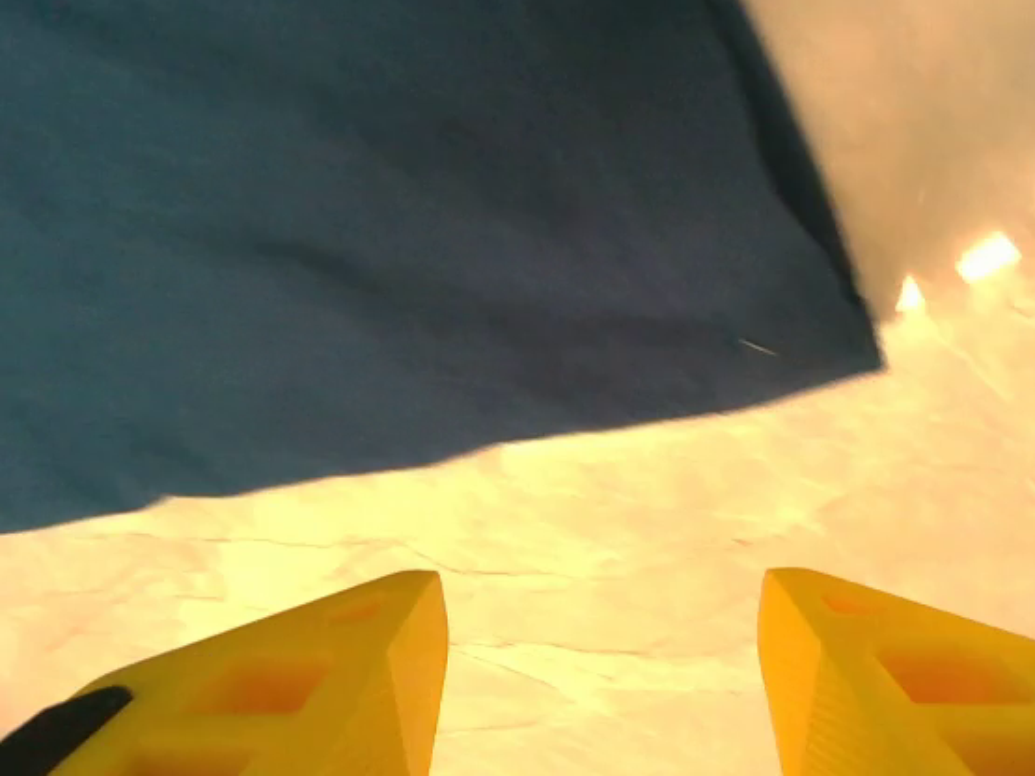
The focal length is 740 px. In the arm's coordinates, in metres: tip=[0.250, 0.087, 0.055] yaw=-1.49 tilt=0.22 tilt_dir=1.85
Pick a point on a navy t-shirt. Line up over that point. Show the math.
Navy t-shirt: at (375, 161)
Spot straight below the gripper: (652, 406)
Offset right in the image ≈ -0.046 m
Offset up in the image ≈ 0.043 m
Image right, in the arm's axes = (cos(yaw), sin(yaw)) = (cos(-1.49), sin(-1.49)) = (0.081, -0.997)
Image up, in the arm's axes = (-sin(yaw), cos(yaw)) = (0.997, 0.081)
Move = offset right × image right + offset up × image up = -0.046 × (0.081, -0.997) + 0.043 × (0.997, 0.081) = (0.039, 0.049) m
New position = tip + move = (0.250, 0.087) + (0.039, 0.049) = (0.289, 0.136) m
Length of the move = √(0.039² + 0.049²) = 0.063 m
Lined up before moving (within 0.02 m)? 0.063 ≥ 0.02, so no
